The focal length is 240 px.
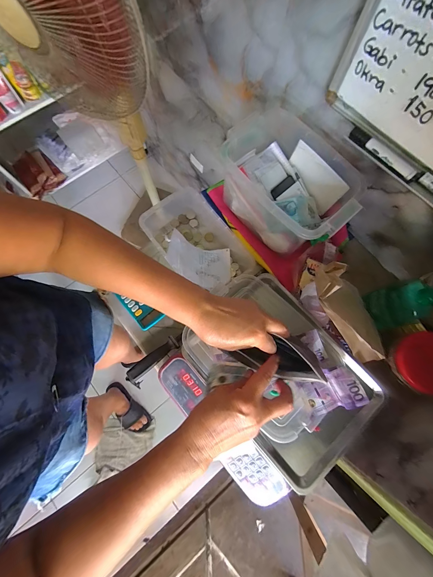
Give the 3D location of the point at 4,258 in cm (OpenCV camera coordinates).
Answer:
(-20.1, -2.8, 23.3)

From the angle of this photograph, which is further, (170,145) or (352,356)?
(170,145)

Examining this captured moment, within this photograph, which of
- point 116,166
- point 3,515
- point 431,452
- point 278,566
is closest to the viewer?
point 3,515

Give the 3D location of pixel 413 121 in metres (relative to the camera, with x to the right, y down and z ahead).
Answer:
(0.316, -0.268, 0.391)

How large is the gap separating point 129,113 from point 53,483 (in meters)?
0.857

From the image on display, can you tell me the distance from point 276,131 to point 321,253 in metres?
0.294

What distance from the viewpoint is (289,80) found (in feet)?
1.725

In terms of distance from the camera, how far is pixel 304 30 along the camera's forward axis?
0.445 metres

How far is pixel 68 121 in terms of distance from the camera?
1207 mm

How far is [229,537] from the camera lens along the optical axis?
113.5 centimetres

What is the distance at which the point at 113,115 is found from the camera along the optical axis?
58.1 cm

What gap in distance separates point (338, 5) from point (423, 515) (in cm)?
72.5

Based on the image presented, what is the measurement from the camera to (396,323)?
0.485m

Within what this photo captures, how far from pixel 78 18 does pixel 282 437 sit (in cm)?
74.6

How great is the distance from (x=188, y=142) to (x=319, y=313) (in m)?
0.915

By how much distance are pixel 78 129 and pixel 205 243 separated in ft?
3.568

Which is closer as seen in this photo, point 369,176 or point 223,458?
point 223,458

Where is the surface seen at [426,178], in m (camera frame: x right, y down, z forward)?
(0.358, -0.187, 0.417)

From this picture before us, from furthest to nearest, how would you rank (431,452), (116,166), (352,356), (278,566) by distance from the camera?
1. (116,166)
2. (278,566)
3. (352,356)
4. (431,452)

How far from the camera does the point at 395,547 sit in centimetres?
39.1

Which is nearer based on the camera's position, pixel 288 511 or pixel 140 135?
pixel 140 135

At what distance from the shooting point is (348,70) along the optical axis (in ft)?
1.344

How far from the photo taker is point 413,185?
1.404 feet
